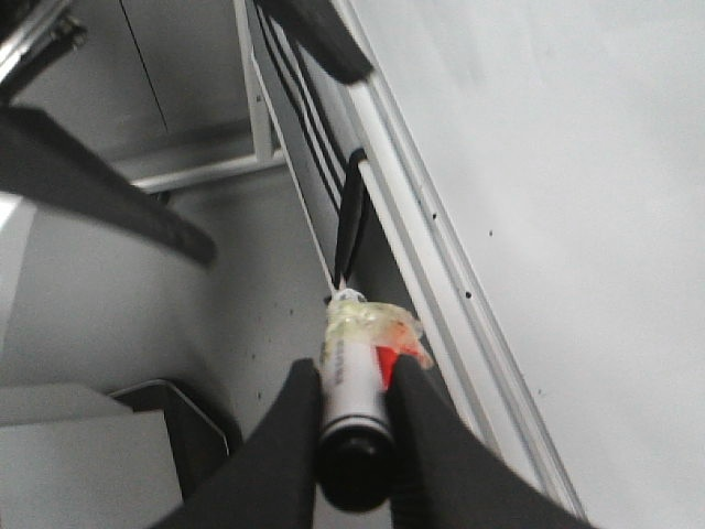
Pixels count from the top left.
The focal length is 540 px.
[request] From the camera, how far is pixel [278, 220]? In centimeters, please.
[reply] Around 125.3 cm
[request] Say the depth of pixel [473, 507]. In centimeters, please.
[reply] Around 6.4 cm
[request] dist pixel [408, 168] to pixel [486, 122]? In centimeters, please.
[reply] Around 9.7 cm
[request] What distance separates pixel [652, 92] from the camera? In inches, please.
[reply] Around 5.5 in
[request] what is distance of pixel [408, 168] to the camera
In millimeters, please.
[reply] Around 310 mm
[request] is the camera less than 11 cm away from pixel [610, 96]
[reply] No
